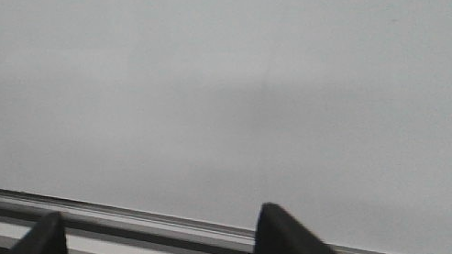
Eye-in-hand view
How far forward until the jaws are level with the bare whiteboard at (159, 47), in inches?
Still 5.5 in.

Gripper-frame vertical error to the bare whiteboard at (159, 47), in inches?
You'd move 0.9 in up.

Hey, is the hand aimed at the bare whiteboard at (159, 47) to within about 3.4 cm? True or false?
true

